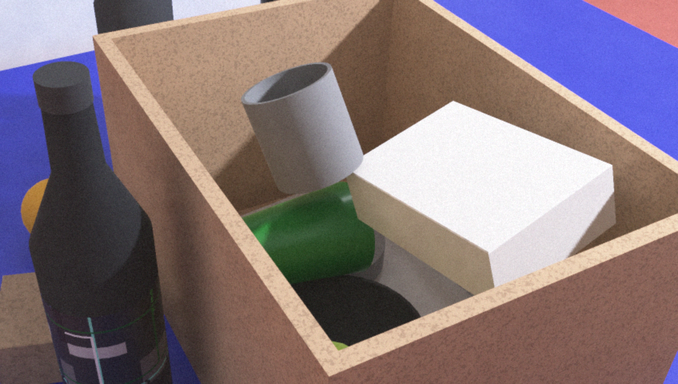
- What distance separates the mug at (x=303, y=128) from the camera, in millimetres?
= 573
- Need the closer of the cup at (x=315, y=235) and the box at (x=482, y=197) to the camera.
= box
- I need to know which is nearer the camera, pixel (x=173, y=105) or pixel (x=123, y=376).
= pixel (x=123, y=376)
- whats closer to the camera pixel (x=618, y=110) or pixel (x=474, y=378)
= pixel (x=474, y=378)
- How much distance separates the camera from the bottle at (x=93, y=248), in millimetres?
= 476
